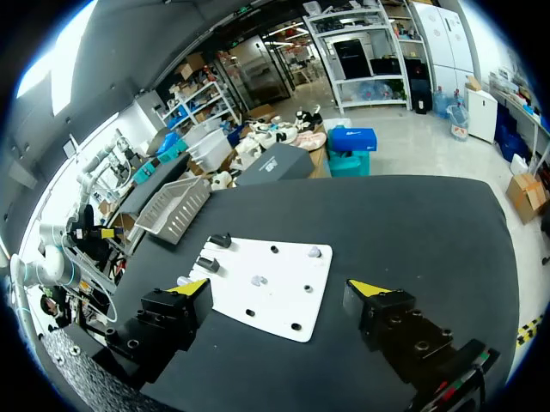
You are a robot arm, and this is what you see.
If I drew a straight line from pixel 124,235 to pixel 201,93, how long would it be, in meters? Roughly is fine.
3.25
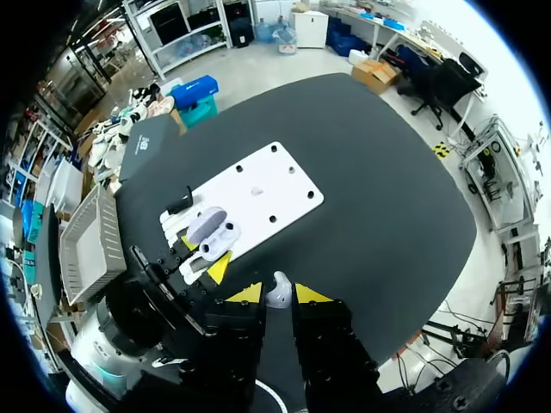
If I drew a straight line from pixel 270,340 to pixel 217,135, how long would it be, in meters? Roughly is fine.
0.45
